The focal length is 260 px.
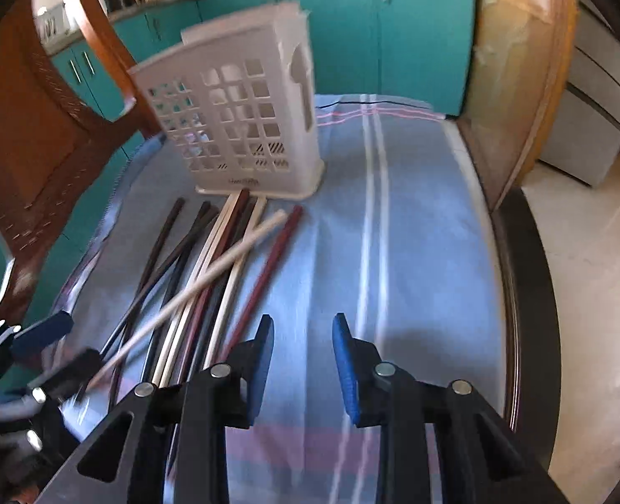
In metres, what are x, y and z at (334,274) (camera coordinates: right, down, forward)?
(0.018, 0.016, 0.185)

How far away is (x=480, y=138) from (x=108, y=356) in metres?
1.233

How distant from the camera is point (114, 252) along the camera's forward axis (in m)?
0.221

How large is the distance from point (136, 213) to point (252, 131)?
194mm

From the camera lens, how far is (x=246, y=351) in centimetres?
9.6

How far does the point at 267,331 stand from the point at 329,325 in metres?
0.062

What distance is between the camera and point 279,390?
0.144 meters

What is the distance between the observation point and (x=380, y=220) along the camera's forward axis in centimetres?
20.4

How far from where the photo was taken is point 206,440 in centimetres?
5.0

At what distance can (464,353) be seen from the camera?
13.6 cm

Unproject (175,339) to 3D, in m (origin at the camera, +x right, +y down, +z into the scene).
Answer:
(-0.101, 0.066, 0.167)

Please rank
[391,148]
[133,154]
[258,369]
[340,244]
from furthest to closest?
[133,154], [391,148], [340,244], [258,369]

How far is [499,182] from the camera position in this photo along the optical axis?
26.50 inches

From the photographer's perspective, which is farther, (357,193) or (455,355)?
(357,193)

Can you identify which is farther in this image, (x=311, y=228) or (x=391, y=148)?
(x=391, y=148)

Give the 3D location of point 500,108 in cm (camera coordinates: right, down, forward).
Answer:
(67.5, -50.7, 61.4)

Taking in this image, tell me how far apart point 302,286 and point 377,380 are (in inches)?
4.49

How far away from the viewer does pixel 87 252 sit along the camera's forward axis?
22.7 centimetres

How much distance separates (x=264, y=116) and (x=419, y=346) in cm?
17.3

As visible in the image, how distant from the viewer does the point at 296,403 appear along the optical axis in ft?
0.455

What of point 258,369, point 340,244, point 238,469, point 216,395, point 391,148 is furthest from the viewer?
point 391,148

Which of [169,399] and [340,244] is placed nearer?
[169,399]

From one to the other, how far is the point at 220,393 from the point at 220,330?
0.346 feet
